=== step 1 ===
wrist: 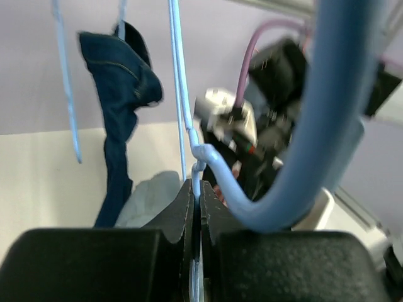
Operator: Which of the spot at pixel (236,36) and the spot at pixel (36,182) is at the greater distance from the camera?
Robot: the spot at pixel (236,36)
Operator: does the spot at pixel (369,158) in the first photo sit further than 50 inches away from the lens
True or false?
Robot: false
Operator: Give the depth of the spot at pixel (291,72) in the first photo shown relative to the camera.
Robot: about 11.5 inches
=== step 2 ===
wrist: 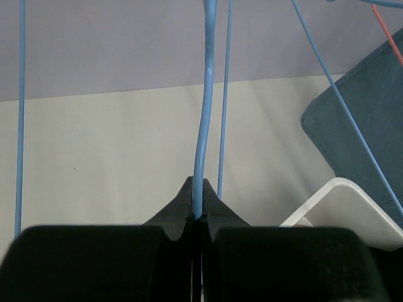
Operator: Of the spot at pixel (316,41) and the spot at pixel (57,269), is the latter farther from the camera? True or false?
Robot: false
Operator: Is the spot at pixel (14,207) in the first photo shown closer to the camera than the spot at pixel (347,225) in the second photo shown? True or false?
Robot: false
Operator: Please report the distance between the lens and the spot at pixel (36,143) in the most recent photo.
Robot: about 19.6 inches
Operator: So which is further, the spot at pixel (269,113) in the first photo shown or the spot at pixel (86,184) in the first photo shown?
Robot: the spot at pixel (86,184) in the first photo shown
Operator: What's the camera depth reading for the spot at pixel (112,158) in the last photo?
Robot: about 20.3 inches
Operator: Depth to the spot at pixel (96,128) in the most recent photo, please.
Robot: about 21.2 inches
